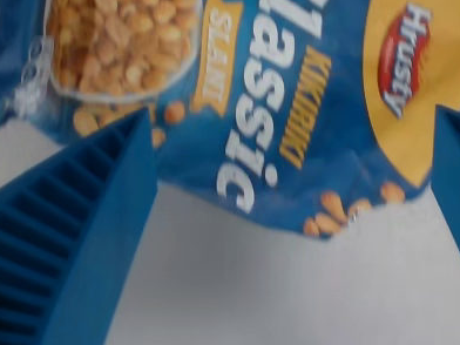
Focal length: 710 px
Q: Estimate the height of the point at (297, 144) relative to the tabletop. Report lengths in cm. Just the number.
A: 2.3
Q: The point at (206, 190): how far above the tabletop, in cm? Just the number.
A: 1.8
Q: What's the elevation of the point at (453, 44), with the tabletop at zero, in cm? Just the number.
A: 3.2
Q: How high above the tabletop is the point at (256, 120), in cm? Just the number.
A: 1.6
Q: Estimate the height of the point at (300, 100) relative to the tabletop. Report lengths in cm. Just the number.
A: 2.0
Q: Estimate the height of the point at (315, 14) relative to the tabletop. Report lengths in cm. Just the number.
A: 2.0
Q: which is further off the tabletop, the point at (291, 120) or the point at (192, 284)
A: point at (291, 120)
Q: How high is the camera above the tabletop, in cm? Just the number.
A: 30.9
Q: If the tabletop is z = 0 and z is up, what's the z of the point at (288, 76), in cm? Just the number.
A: 1.8
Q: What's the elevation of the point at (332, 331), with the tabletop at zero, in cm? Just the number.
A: 0.0
